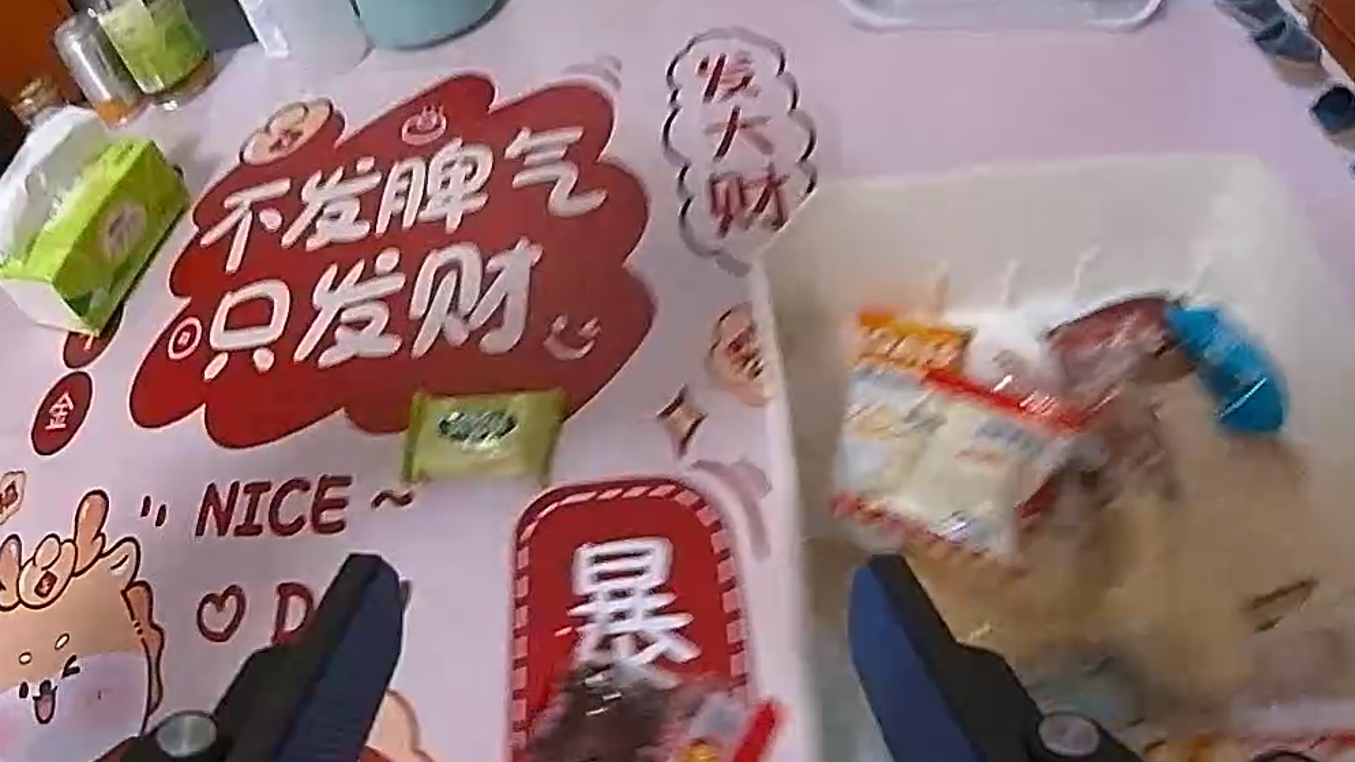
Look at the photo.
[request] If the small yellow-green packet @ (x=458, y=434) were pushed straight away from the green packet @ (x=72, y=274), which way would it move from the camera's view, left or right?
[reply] right
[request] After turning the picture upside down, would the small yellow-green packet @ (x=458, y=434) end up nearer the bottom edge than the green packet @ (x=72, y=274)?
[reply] no
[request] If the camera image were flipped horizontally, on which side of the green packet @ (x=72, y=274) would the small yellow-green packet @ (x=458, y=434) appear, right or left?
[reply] left
